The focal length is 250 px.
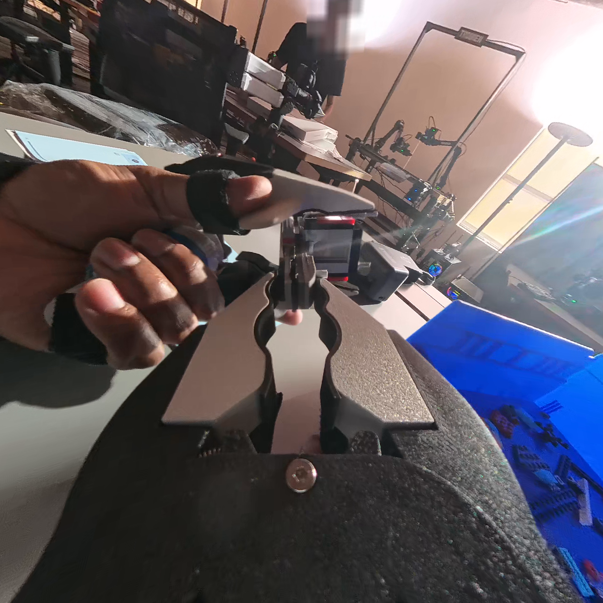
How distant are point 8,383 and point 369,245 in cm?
37.1

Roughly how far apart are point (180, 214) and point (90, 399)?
0.372 feet

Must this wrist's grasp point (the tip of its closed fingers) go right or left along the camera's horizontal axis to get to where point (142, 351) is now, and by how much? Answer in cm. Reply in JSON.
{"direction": "left", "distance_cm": 6.9}

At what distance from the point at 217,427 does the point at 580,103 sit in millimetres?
4145

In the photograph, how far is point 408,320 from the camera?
0.38 meters

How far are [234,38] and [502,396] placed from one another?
145.2cm

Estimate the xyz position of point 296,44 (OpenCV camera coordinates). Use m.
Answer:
(-0.020, -1.124, 1.105)

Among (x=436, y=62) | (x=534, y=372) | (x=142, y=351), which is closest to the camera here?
(x=142, y=351)

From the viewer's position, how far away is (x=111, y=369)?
0.510 feet

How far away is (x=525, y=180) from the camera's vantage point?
2.64 metres

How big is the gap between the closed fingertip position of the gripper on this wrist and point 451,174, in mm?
3912

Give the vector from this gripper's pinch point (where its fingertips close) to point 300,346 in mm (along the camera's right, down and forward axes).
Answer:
(1, 58, 89)

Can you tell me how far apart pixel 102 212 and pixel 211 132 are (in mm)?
1253

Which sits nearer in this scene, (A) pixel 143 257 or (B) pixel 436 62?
(A) pixel 143 257

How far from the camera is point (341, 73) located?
110.7 centimetres

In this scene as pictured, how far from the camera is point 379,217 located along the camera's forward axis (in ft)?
10.38

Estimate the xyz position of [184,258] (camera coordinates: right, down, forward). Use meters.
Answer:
(-0.058, -0.022, 0.125)

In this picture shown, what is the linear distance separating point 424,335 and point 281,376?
13.7 centimetres

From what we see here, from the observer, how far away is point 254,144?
4.001 ft

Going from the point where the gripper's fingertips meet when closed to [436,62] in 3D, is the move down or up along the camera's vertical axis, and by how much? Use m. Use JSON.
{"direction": "up", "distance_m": 2.667}

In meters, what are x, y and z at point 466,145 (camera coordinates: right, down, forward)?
(1.981, -1.871, 3.043)

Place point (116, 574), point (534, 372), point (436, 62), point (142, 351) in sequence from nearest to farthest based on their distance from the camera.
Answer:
point (116, 574)
point (142, 351)
point (534, 372)
point (436, 62)

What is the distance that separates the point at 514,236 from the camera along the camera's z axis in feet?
9.11

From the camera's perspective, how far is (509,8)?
2.57 meters

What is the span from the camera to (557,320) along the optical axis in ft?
4.67

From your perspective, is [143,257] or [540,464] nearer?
[143,257]
